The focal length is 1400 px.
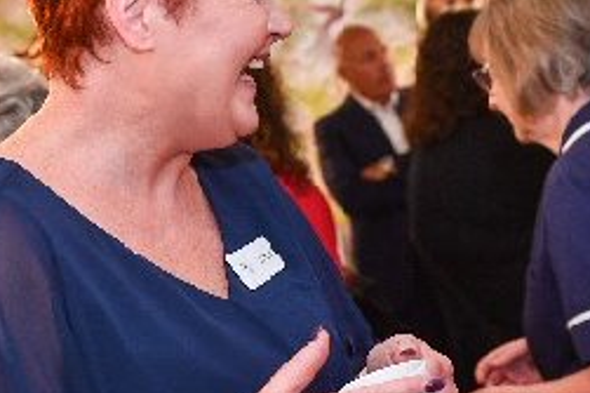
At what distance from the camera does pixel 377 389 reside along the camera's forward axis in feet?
4.29

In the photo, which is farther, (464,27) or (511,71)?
(464,27)

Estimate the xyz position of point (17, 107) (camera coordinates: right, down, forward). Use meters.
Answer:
(-0.40, -0.13, 2.10)

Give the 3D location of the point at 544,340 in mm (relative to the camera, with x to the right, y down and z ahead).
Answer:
(442, 255, 2464)

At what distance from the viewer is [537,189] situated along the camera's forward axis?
11.4 feet

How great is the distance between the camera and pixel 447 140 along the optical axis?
11.5ft

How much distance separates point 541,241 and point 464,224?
1097 millimetres

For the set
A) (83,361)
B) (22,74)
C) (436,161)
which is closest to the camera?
(83,361)

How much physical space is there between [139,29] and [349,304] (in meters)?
0.47

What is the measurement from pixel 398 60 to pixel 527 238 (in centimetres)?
470

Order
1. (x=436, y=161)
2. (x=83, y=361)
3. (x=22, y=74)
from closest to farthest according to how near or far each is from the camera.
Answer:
1. (x=83, y=361)
2. (x=22, y=74)
3. (x=436, y=161)

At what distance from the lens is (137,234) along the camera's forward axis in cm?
149

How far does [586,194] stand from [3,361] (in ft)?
3.91

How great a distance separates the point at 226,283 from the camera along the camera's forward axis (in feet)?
5.12

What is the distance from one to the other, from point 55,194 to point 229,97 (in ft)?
0.67

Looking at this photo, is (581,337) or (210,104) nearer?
(210,104)

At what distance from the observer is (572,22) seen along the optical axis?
244 centimetres

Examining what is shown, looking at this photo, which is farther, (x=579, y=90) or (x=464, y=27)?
(x=464, y=27)

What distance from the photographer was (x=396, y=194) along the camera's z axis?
5796 mm

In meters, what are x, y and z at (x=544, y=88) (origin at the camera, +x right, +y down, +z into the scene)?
(0.44, -0.19, 2.43)

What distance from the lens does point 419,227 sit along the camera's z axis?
3.57 m

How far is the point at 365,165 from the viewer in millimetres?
6050

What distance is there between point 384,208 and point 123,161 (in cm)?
434
